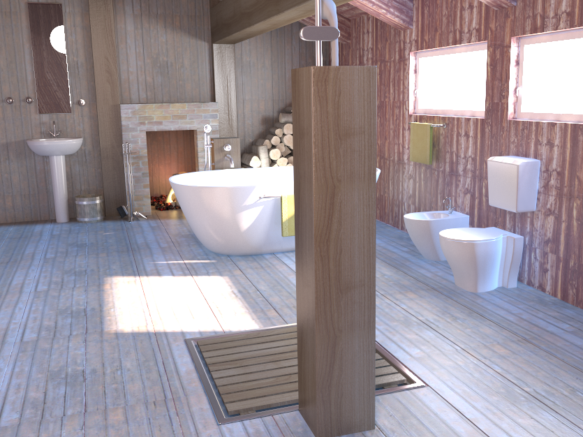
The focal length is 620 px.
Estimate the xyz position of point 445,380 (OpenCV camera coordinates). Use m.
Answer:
(0.75, 0.79, 3.00)

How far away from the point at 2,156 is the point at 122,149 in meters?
1.30

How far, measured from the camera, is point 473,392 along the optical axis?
2874 millimetres

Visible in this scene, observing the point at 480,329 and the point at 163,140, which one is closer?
the point at 480,329

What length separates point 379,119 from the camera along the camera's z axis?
6595mm

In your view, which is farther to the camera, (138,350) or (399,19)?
(399,19)

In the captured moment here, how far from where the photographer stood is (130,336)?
365cm

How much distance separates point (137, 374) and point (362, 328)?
1304 millimetres

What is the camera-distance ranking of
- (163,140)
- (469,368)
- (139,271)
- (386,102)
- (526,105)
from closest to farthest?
(469,368), (526,105), (139,271), (386,102), (163,140)

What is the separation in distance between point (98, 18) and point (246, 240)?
3.41 metres

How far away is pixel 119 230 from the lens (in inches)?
258

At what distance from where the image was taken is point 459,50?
5130 mm

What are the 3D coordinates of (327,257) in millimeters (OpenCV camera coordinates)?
(140, 149, 2378)

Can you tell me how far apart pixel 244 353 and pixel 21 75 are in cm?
501

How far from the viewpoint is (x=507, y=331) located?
359 cm

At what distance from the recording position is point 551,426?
257 centimetres

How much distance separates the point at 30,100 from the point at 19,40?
0.65 meters

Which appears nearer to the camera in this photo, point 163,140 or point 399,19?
point 399,19

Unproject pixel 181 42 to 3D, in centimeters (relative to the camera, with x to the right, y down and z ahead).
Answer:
(-130, -208, 732)

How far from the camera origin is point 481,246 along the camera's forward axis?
4.16m

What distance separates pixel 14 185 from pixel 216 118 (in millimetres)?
2416

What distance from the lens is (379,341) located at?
11.4 feet

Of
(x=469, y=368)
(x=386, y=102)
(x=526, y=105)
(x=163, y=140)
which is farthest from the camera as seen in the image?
(x=163, y=140)
